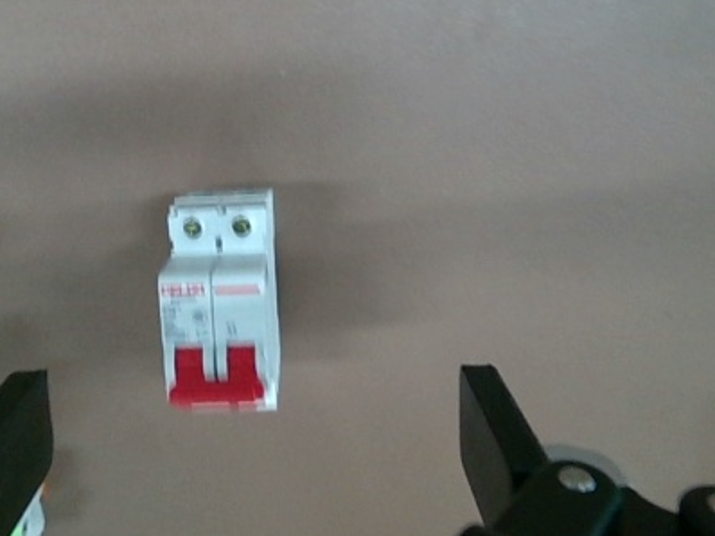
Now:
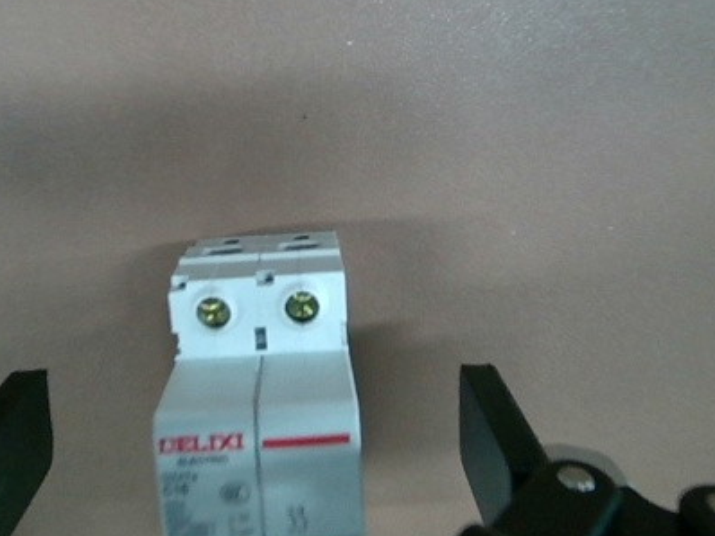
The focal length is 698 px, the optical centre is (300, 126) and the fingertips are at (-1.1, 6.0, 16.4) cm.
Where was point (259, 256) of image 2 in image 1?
[220, 198]
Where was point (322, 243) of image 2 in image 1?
[260, 193]
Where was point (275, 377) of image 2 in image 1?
[225, 262]
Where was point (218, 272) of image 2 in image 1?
[196, 207]
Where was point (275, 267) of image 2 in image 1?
[228, 204]
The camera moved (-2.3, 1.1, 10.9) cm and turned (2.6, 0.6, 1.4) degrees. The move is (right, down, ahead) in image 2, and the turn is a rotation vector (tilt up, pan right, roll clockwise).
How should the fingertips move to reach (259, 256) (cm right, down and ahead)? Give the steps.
Match in image 1: (220, 198)
Lens distortion: small
Corrected for the turn = (220, 198) rotated by (-2.6, -0.6, -1.4) degrees = (214, 232)
Shift in x = 214 − 259 = -45 px
Pixels from centre = 214 − 300 = -86 px
Depth = (focal length × move right − pixels from centre × move ahead) ÷ shift = (698 × (-2.3) − (-86) × 10.9) ÷ (-45) = (-1605.4 − (-937.4)) ÷ (-45) = -668 ÷ (-45) = 14.8 cm
Right of the camera = (x − centre x) × depth ÷ focal length = (259 − 300) × 14.8 ÷ 698 = -0.9 cm
Down from the camera = (y − centre y) × depth ÷ focal length = (256 − 126) × 14.8 ÷ 698 = 2.8 cm
From the fingertips = (right, down, depth) − fingertips = (-0.9, 2.8, 14.8) − (-1.1, 6.0, 16.4) = (0.2, -3.2, -1.6) cm
Would the fingertips close on that exact spot? no
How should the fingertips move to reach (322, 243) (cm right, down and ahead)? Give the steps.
Match in image 1: (260, 193)
Lens distortion: small
Corrected for the turn = (260, 193) rotated by (-2.6, -0.6, -1.4) degrees = (254, 226)
Shift in x = 254 − 322 = -68 px
Pixels from centre = 254 − 300 = -46 px
Depth = (focal length × move right − pixels from centre × move ahead) ÷ shift = (698 × (-2.3) − (-46) × 10.9) ÷ (-68) = (-1605.4 − (-501.4)) ÷ (-68) = -1104 ÷ (-68) = 16.2 cm
Right of the camera = (x − centre x) × depth ÷ focal length = (322 − 300) × 16.2 ÷ 698 = 0.5 cm
Down from the camera = (y − centre y) × depth ÷ focal length = (243 − 126) × 16.2 ÷ 698 = 2.7 cm
From the fingertips = (right, down, depth) − fingertips = (0.5, 2.7, 16.2) − (-1.1, 6.0, 16.4) = (1.6, -3.3, -0.2) cm
Would the fingertips close on that exact spot? no
